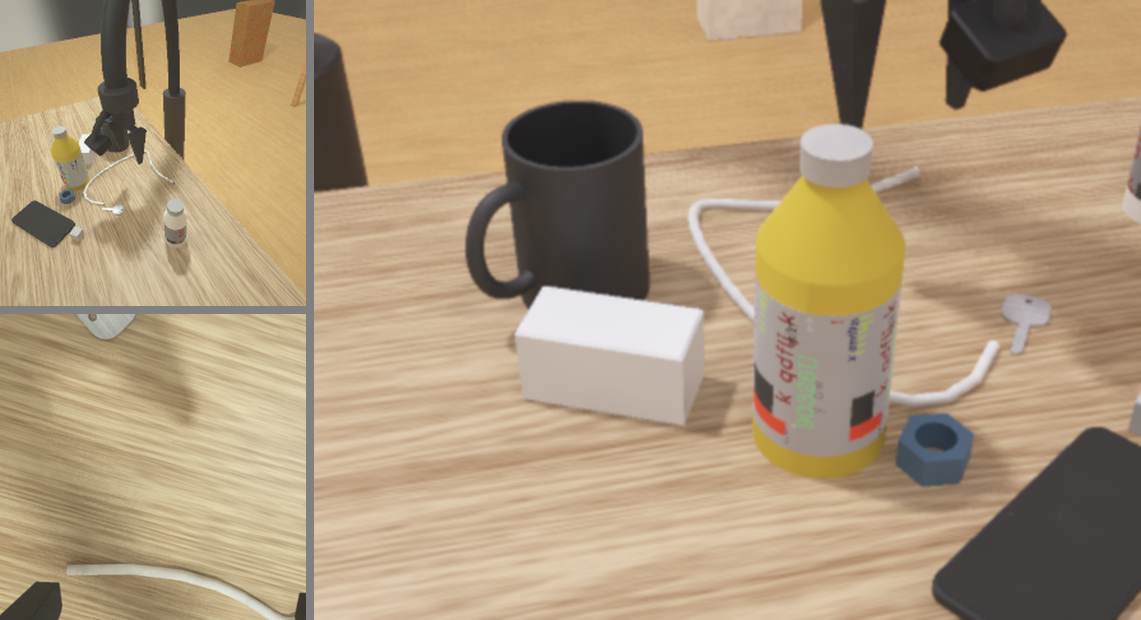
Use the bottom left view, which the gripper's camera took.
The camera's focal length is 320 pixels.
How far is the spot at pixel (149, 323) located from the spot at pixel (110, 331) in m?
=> I'd say 0.019 m.
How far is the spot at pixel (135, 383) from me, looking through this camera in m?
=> About 0.157 m.
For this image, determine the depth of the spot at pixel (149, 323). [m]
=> Close to 0.146 m.
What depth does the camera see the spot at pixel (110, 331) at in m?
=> The camera is 0.147 m from the spot at pixel (110, 331).
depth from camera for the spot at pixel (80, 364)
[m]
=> It's roughly 0.157 m from the lens.
